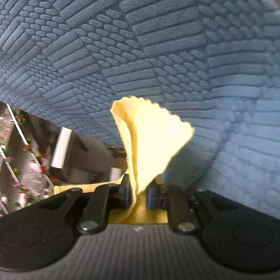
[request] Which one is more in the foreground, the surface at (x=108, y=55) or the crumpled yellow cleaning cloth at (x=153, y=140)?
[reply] Pretty sure it's the crumpled yellow cleaning cloth at (x=153, y=140).
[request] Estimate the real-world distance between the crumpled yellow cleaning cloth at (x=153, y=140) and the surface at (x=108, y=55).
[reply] Looks like 12.0 centimeters.
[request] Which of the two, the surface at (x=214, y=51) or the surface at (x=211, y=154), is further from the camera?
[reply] My answer is the surface at (x=211, y=154).
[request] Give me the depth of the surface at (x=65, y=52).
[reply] Somewhere near 17.0 centimeters.
